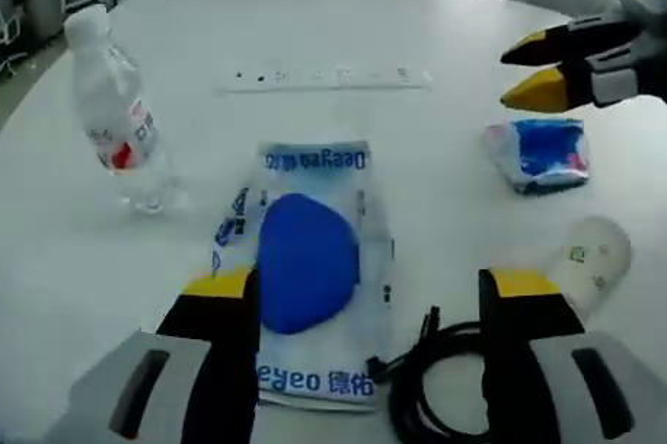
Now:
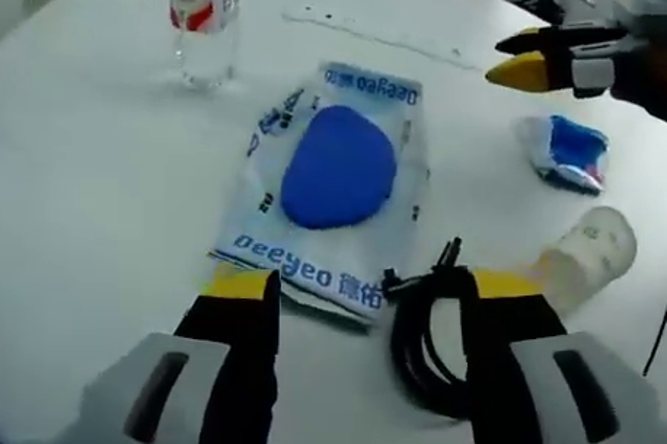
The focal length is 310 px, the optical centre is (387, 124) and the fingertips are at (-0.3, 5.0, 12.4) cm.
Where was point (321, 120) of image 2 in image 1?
[273, 216]
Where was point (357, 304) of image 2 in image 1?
[350, 396]
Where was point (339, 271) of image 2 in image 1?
[326, 371]
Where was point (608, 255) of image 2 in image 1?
[599, 272]
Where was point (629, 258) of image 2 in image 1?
[625, 263]
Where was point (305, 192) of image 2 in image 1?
[277, 299]
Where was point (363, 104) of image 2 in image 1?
[311, 184]
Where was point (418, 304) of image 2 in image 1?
[411, 373]
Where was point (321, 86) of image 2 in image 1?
[264, 177]
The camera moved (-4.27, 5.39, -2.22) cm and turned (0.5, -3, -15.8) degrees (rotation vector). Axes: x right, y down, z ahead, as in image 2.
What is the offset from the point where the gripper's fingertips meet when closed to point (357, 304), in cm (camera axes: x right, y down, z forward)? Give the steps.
Match in image 1: (350, 396)
Lens distortion: too large to triangulate
Estimated depth ≈ 16.3 cm
Right of the camera ≈ -1.8 cm
Down from the camera ≈ 10.8 cm
From the fingertips = (right, down, depth) − fingertips = (-1.8, 10.8, 16.3) − (-0.3, 5.0, 12.4) = (-1.5, 5.8, 3.9) cm
Would the fingertips close on that exact spot? no
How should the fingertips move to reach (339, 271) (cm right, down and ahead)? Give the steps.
Match in image 1: (326, 371)
Lens distortion: too large to triangulate
Estimated depth ≈ 17.8 cm
Right of the camera ≈ -3.0 cm
Down from the camera ≈ 9.2 cm
From the fingertips = (right, down, depth) − fingertips = (-3.0, 9.2, 17.8) − (-0.3, 5.0, 12.4) = (-2.7, 4.2, 5.4) cm
Would the fingertips close on that exact spot? no
